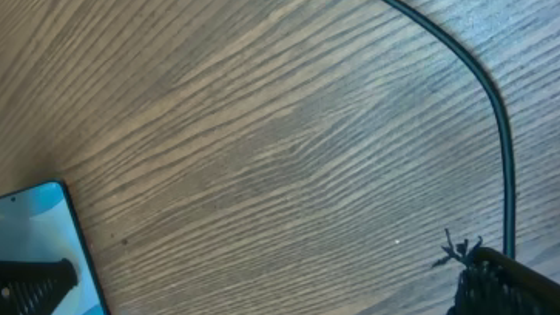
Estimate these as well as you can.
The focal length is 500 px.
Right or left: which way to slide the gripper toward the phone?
left
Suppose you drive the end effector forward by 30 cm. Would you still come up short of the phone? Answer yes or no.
no
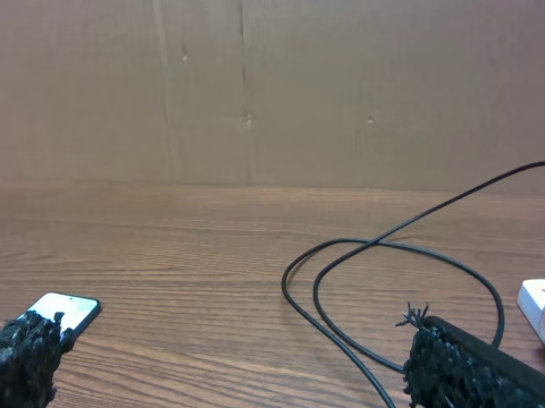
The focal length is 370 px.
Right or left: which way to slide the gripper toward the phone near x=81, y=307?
left
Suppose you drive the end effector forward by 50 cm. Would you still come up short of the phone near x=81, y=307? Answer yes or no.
no
